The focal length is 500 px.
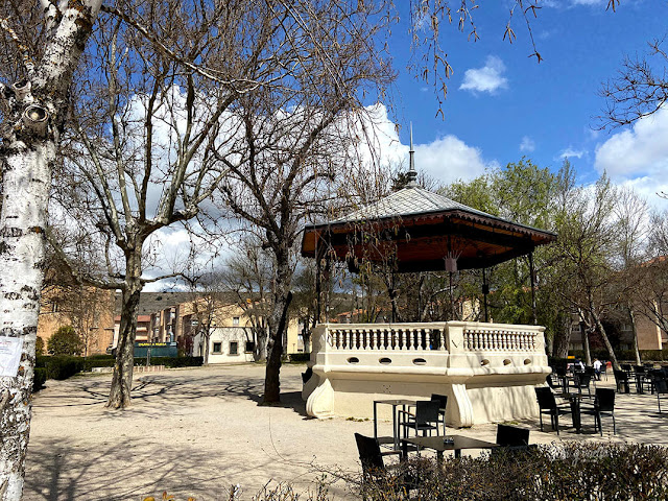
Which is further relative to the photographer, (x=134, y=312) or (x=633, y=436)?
(x=134, y=312)

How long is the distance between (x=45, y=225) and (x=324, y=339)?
37.1 ft

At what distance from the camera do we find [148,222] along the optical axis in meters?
15.3

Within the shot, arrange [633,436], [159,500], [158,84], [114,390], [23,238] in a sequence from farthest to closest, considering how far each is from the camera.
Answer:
1. [114,390]
2. [158,84]
3. [633,436]
4. [159,500]
5. [23,238]

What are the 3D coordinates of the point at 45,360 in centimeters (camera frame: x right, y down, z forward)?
(-1771, 676, 3052)

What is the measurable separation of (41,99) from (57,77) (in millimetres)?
225

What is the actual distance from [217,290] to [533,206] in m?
34.6

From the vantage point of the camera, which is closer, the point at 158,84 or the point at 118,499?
the point at 118,499

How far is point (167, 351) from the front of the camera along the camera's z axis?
167 feet

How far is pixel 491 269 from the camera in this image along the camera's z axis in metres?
30.5

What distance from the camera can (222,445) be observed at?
9.96m

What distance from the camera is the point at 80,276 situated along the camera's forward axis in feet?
49.3

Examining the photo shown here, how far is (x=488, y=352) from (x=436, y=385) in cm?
176

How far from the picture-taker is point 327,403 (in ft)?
46.1

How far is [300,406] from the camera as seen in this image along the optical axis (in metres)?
16.2

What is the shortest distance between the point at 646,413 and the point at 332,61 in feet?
48.9

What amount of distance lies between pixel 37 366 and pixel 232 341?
113 feet

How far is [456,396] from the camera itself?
12.5 metres

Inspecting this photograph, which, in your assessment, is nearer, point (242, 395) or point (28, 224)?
point (28, 224)

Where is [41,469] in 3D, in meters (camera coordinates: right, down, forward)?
(-4.71, 3.52, 8.00)

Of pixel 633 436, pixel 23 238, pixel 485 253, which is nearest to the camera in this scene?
pixel 23 238

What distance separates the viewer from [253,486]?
267 inches

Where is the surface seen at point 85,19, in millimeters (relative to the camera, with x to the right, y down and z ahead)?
(-1970, -1830, 3936)
